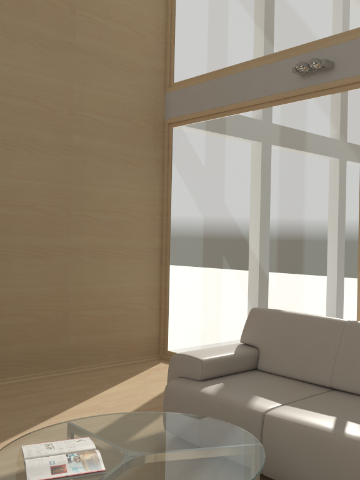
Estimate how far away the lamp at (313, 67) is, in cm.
470.1
